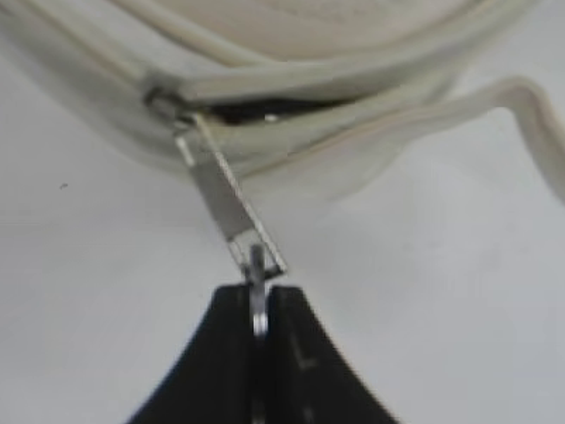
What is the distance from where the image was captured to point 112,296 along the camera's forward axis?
0.220 m

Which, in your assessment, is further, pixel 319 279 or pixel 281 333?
pixel 319 279

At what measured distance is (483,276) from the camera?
220 mm

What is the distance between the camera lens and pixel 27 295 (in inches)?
8.64

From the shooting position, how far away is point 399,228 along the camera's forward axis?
0.731 feet

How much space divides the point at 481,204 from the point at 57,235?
0.136 metres

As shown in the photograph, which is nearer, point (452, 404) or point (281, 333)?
point (281, 333)

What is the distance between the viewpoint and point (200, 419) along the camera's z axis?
3.15 inches

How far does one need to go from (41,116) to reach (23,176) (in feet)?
0.070

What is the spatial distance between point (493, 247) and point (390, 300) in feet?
0.119

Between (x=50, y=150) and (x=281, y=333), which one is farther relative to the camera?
(x=50, y=150)

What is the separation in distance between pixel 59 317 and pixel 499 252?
0.454ft

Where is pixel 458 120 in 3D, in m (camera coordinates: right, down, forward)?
(0.057, -0.030, 0.227)

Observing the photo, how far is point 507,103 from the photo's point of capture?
0.748 feet

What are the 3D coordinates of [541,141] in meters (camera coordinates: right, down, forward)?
(0.083, -0.023, 0.227)

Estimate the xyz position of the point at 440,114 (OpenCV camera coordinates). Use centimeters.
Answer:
(5.1, -3.2, 22.7)

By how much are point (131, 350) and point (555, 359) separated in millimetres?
127

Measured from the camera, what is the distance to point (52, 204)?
224mm

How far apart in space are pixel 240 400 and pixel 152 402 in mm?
11

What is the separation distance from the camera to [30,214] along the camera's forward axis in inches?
8.80

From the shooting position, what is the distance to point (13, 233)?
0.730ft
